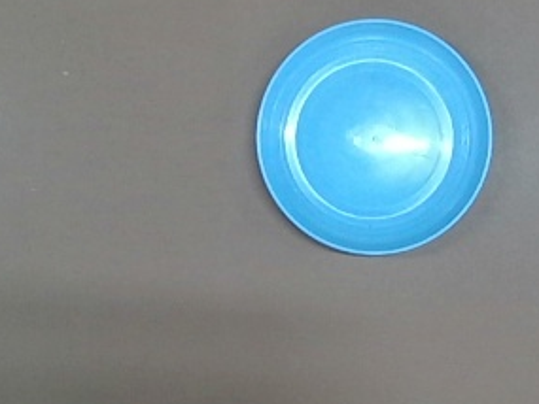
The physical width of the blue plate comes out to 19.6 cm.
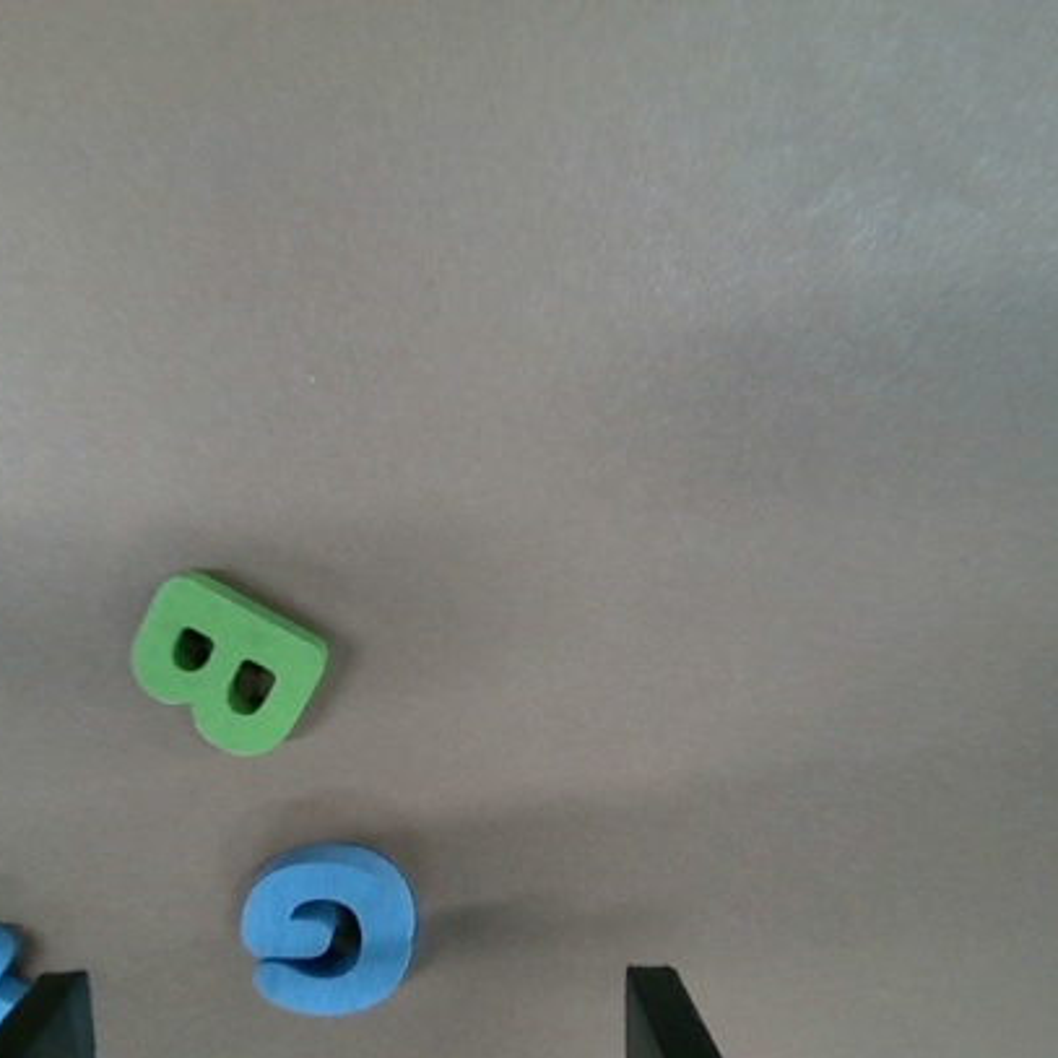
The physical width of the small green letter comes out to 3.1 cm.
